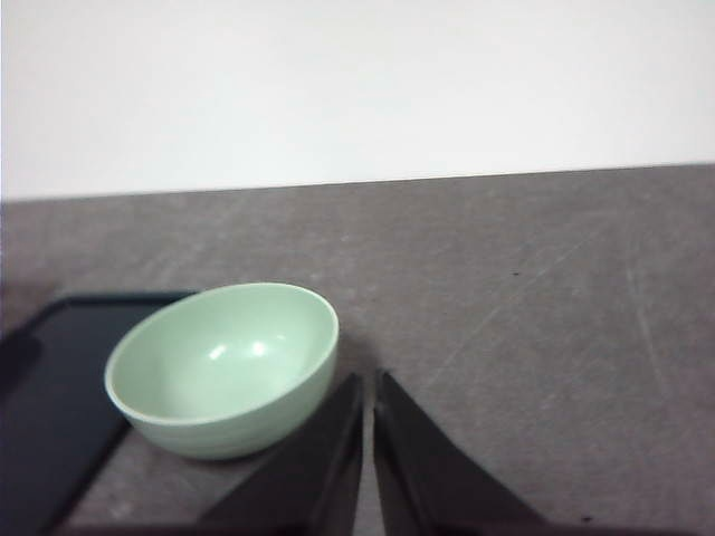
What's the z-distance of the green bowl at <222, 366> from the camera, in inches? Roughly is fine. Approximately 14 in
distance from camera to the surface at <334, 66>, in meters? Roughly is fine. Approximately 0.66 m
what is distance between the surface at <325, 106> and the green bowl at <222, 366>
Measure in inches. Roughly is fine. Approximately 17 in
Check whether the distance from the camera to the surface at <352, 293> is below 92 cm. Yes
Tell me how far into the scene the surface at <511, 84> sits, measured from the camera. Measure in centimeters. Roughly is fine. Approximately 65 cm
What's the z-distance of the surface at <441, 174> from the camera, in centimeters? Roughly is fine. Approximately 72 cm
